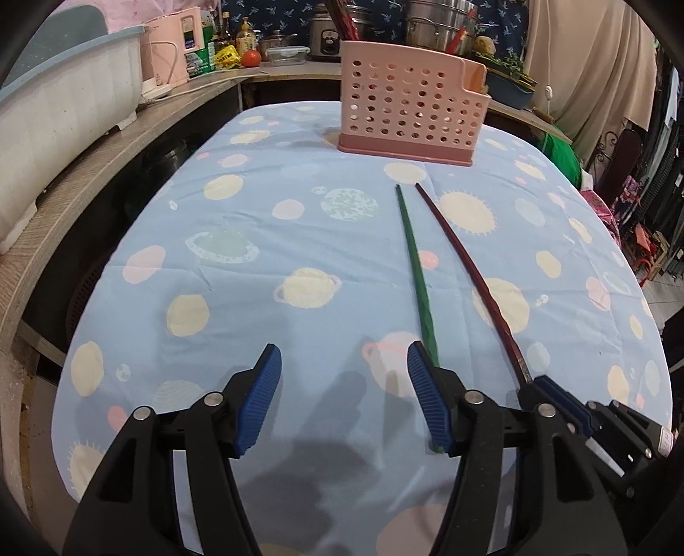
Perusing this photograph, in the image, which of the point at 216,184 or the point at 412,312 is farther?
the point at 216,184

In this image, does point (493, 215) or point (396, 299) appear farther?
point (493, 215)

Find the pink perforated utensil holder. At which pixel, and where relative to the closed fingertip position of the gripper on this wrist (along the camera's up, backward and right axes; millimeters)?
[413, 116], offset (223, -128, 82)

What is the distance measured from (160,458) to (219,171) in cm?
30.1

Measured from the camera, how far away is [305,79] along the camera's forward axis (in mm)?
597

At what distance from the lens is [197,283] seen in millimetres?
176

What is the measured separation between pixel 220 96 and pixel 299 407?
72.3 cm

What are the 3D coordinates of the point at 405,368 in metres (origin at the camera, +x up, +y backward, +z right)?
(-0.054, -0.147, 0.037)

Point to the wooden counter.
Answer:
(107, 171)

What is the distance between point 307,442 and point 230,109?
2.533ft

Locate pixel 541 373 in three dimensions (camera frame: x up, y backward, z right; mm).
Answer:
(-69, -140, 143)

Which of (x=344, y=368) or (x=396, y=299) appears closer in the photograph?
(x=344, y=368)

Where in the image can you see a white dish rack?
[64, 111]

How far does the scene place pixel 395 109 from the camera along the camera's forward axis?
0.838 feet

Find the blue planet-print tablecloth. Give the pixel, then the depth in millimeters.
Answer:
(257, 257), 193 millimeters

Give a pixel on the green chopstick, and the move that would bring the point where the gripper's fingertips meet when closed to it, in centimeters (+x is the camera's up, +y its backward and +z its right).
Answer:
(417, 274), offset (3.7, -5.7, 5.5)

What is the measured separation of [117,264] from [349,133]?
298mm

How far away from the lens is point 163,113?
281 mm

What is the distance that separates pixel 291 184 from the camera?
0.254m

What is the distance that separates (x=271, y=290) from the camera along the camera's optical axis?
176mm

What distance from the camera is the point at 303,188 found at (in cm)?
24.9

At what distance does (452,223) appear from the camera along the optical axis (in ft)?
0.749
